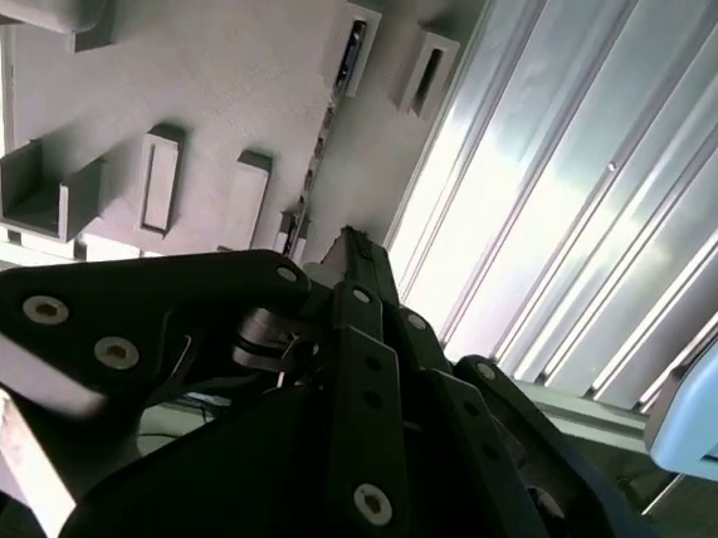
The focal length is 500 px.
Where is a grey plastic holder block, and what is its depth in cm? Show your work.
Pixel: (421, 91)
Opposite edges: (407, 68), (447, 82)
Size in pixels = √((447 − 407)² + (82 − 68)²) = 42 px
Actual size ≈ 1.8 cm
Depth = focal length × actual size ÷ size in pixels = 500 × 1.8 ÷ 42 = 21.4 cm
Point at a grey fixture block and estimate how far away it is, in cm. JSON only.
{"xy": [30, 204], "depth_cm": 26.3}
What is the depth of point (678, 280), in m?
0.30
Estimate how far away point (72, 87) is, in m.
0.25
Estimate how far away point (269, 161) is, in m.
0.26
